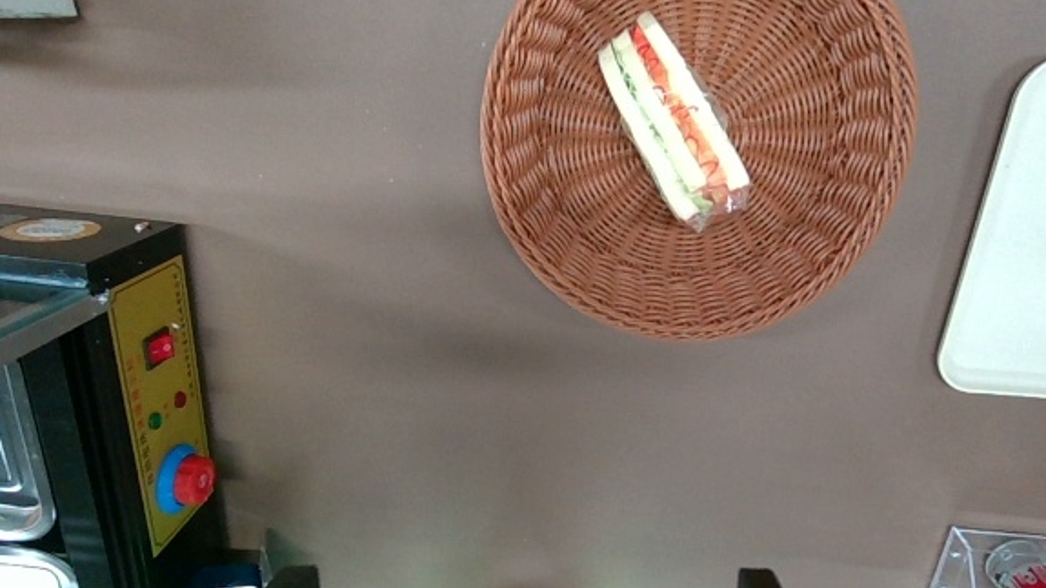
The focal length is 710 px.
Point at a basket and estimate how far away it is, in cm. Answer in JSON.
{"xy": [790, 31], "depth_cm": 48.8}
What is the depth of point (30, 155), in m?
0.556
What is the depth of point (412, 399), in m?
0.630
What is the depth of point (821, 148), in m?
0.517
